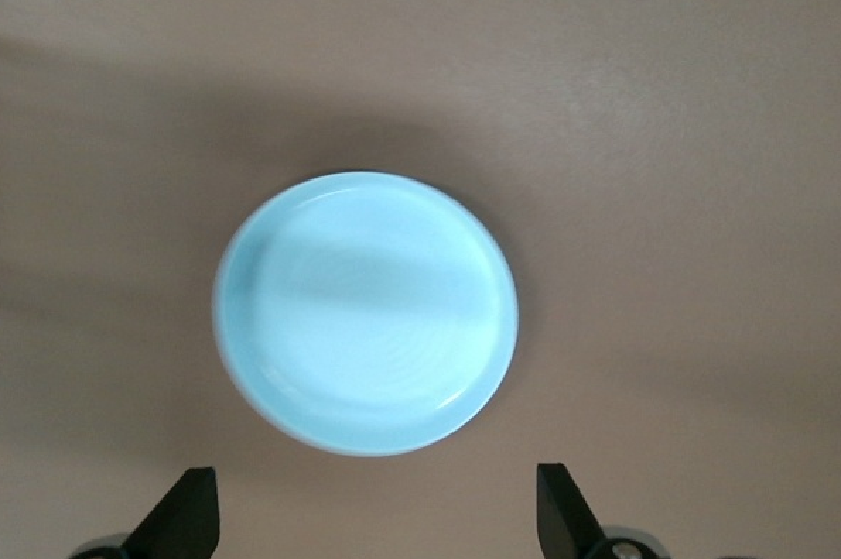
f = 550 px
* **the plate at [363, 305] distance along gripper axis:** 186 millimeters
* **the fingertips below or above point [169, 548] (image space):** above
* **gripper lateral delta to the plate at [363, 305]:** 19 millimeters left
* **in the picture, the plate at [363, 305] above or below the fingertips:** above
